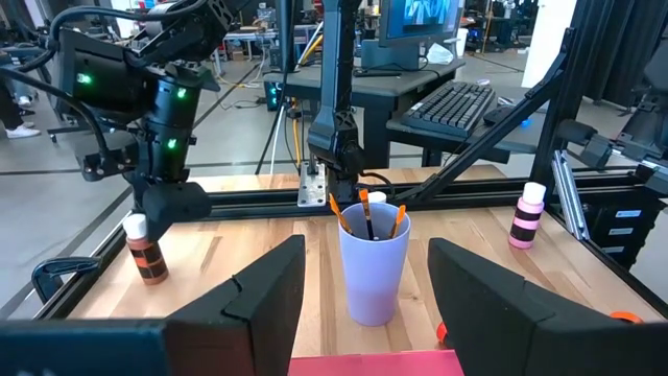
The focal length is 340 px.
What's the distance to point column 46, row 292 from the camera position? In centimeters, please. approximately 45.4 centimeters
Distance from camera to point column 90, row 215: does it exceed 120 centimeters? yes
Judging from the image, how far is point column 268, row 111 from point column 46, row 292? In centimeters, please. approximately 384.3 centimeters
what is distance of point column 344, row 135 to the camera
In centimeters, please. approximately 51.7 centimeters
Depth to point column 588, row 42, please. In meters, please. approximately 0.476 meters
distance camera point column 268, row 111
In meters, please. approximately 4.108 meters
